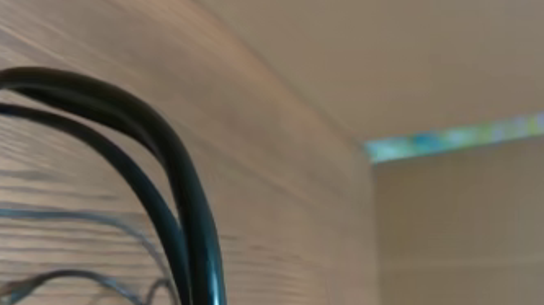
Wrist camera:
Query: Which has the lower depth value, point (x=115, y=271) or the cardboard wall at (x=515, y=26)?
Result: Point (x=115, y=271).
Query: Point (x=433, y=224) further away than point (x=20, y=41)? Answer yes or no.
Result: Yes.
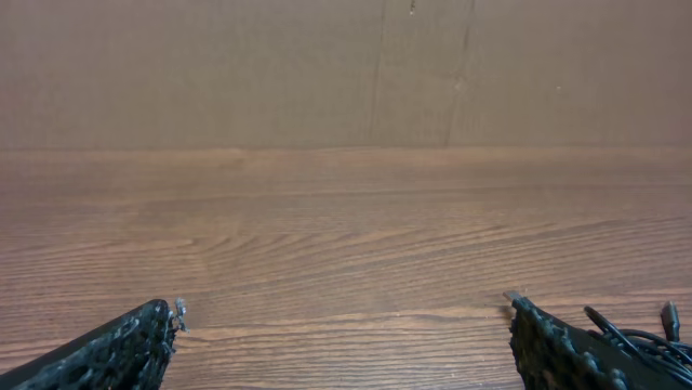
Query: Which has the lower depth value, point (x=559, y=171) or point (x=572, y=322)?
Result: Point (x=572, y=322).
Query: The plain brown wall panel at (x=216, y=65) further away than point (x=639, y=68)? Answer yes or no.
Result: No.
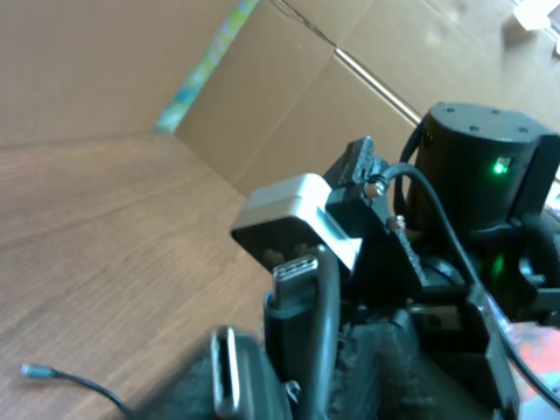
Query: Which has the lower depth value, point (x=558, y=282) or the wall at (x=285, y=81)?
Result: Point (x=558, y=282).
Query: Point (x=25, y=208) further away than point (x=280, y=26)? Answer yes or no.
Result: No.
